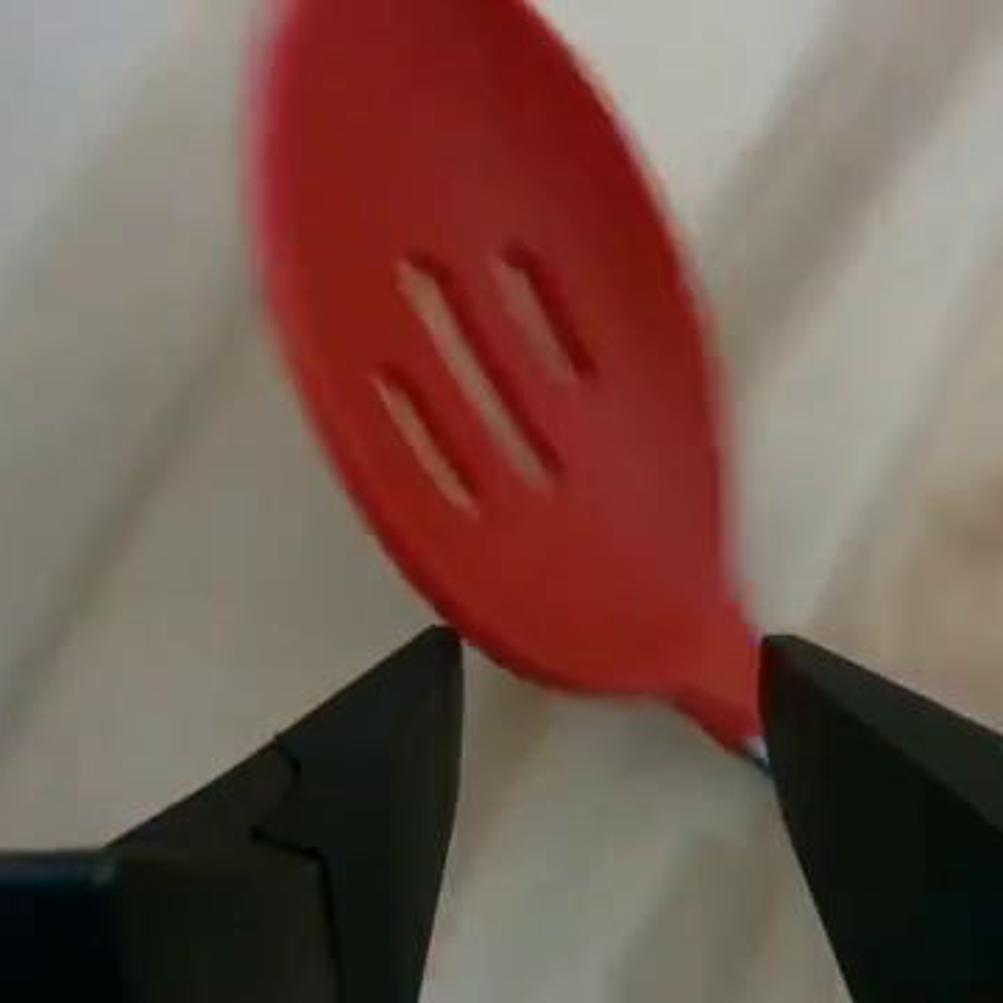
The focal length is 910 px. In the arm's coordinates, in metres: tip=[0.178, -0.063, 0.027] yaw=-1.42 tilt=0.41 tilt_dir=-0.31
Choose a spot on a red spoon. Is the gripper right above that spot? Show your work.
Red spoon: at (483, 302)
Where the gripper would land: (591, 650)
Gap right in the image ≈ -0.014 m
Gap up in the image ≈ 0.045 m
Image right, in the arm's axes = (cos(yaw), sin(yaw)) = (cos(-1.42), sin(-1.42)) = (0.150, -0.989)
Image up, in the arm's axes = (-sin(yaw), cos(yaw)) = (0.989, 0.150)
Move = gap right × image right + gap up × image up = -0.014 × (0.150, -0.989) + 0.045 × (0.989, 0.150) = (0.042, 0.021) m
Goal = tip + move = (0.178, -0.063) + (0.042, 0.021) = (0.220, -0.042) m
Length of the move = √(0.042² + 0.021²) = 0.047 m
Lined up (within 0.02 m)? 0.047 ≥ 0.02, so no
